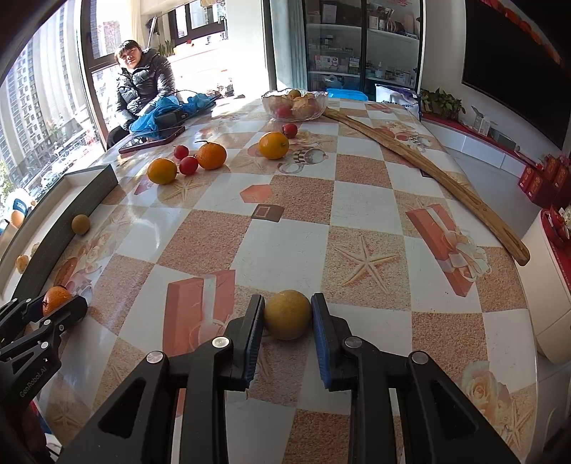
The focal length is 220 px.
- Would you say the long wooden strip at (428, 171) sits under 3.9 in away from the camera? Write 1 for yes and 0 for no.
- 0
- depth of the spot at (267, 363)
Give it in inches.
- 4.2 in
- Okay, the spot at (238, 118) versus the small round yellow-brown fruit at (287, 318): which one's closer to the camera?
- The small round yellow-brown fruit at (287, 318)
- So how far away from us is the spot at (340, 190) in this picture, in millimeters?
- 202 mm
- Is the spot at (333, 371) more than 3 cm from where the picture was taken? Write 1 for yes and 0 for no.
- 1
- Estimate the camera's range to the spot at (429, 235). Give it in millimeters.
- 159 mm
